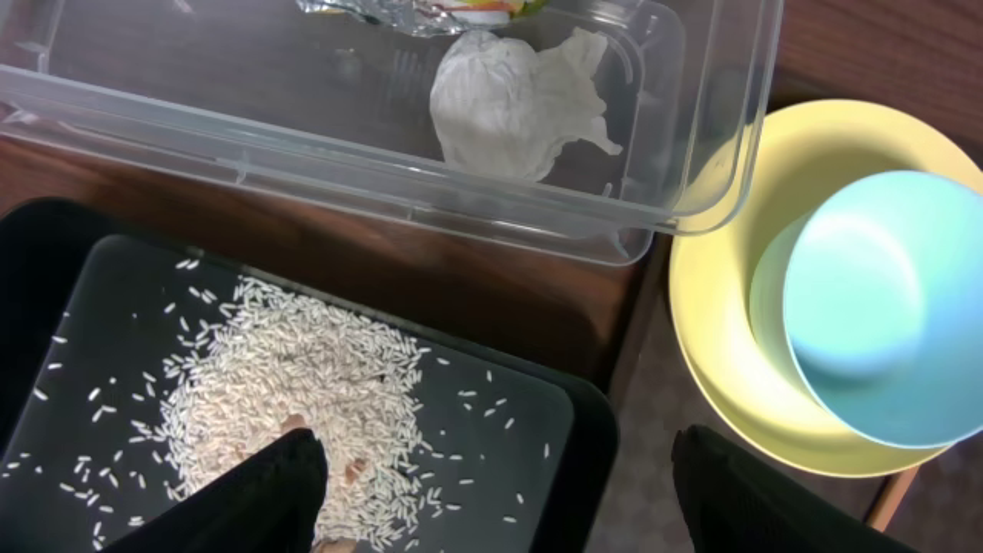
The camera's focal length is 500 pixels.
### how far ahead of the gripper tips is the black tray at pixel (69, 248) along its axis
About 14.0cm.

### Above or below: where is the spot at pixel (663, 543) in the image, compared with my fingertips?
Below.

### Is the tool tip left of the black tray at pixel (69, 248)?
No

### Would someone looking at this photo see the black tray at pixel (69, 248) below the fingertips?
No.

